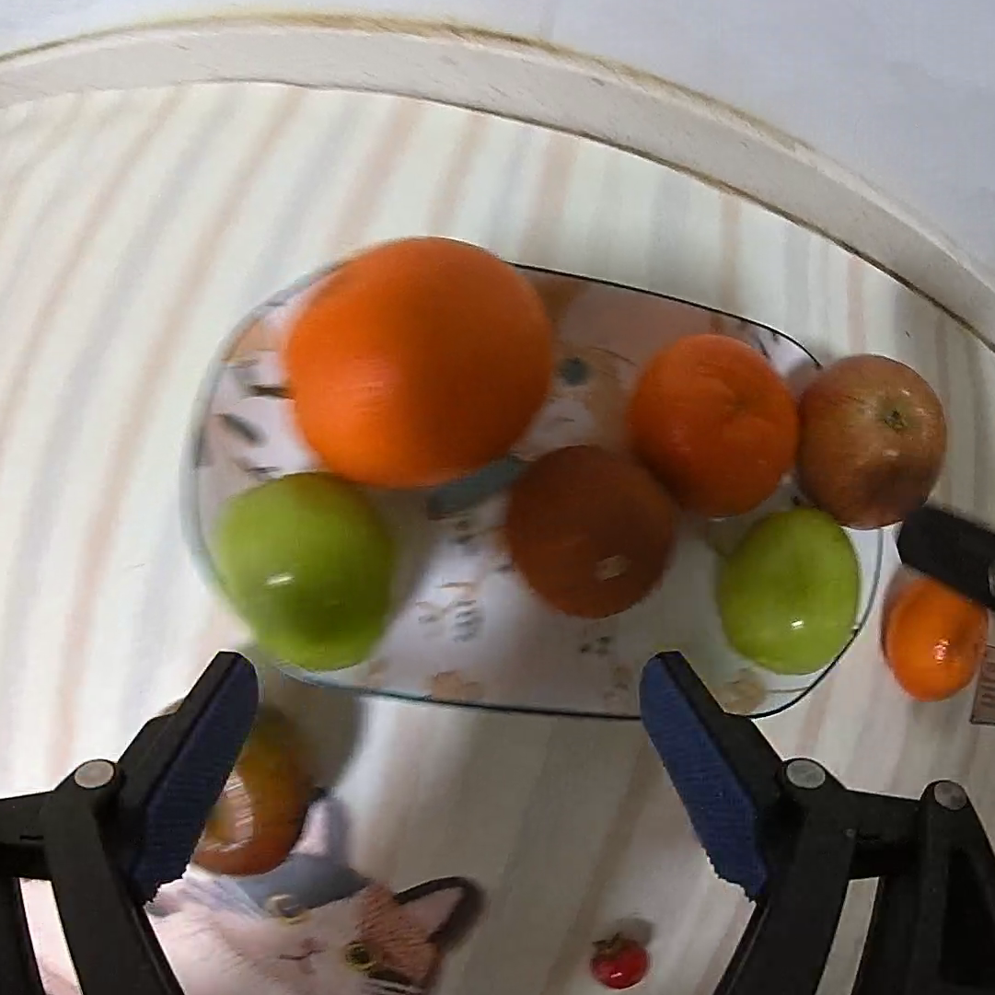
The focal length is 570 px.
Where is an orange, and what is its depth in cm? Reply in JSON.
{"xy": [419, 357], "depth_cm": 14.0}
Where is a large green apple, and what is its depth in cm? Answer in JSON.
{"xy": [792, 582], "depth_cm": 16.0}
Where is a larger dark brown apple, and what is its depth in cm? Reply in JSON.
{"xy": [873, 432], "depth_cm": 14.6}
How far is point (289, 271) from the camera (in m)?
0.226
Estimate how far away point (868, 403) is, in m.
0.146
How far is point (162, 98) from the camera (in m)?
0.239
